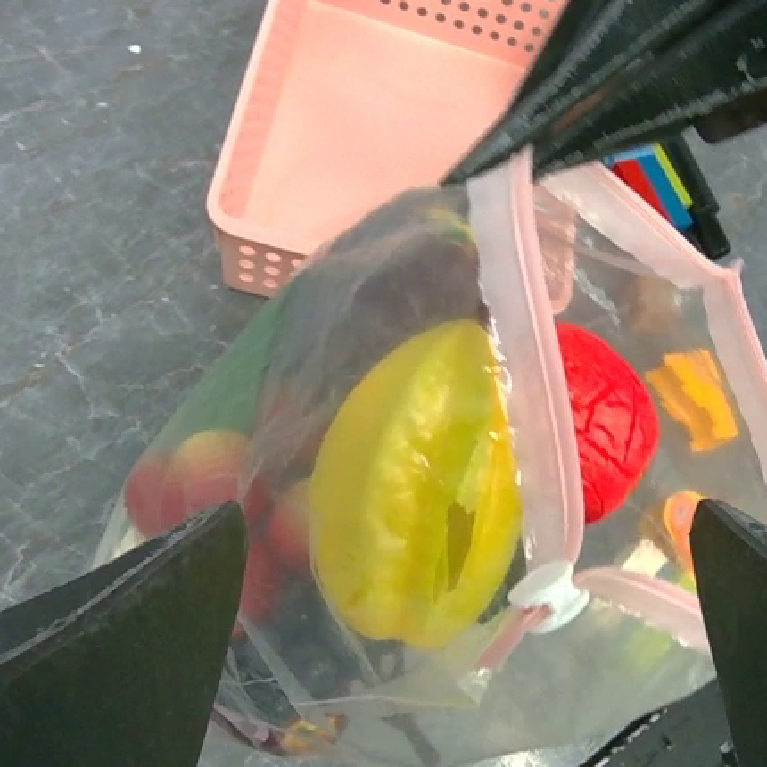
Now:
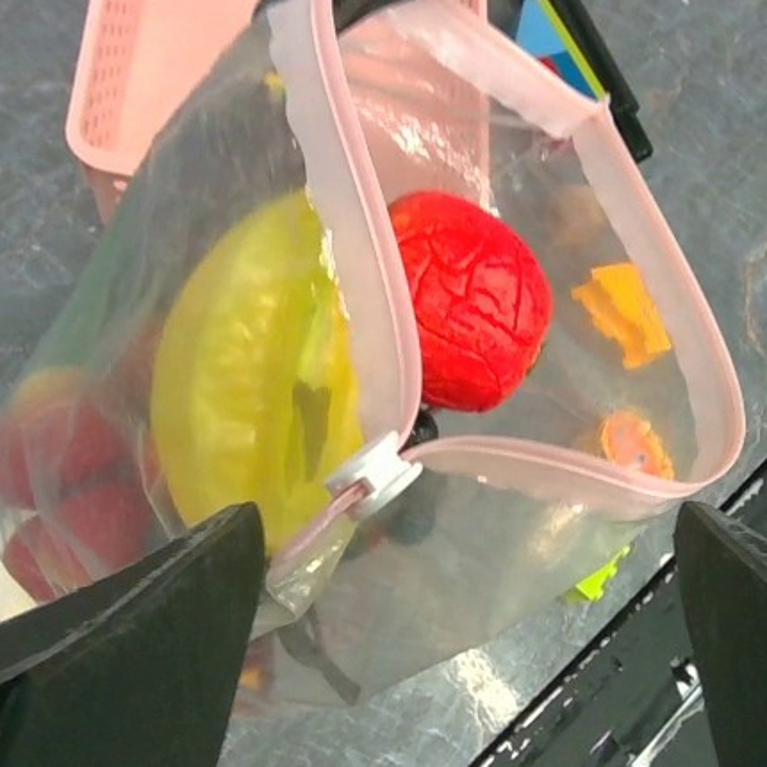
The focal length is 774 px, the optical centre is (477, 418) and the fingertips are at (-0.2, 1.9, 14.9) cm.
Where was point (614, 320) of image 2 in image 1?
[683, 404]
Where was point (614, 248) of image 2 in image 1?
[688, 338]
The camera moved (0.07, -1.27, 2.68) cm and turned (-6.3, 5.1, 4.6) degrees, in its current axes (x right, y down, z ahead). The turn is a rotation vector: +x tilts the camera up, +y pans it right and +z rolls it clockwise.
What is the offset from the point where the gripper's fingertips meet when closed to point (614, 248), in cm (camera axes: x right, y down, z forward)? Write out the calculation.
In image 1: (688, 338)
Lens distortion: small
Without the rotation = (688, 338) rotated by (6.3, -5.1, -4.6) degrees = (608, 239)
Disparity in y = 239 - 248 = -9 px, too small to triangulate
Depth ~ 23.3 cm
Right of the camera = (x - centre x) * depth / focal length = (614 - 477) * 23.3 / 774 = 4.1 cm
Down from the camera = (y - centre y) * depth / focal length = (248 - 418) * 23.3 / 774 = -5.1 cm
From the fingertips = (right, down, depth) - fingertips = (4.1, -5.1, 23.3) - (-0.2, 1.9, 14.9) = (4.3, -7.0, 8.4) cm
Between the fingers? no
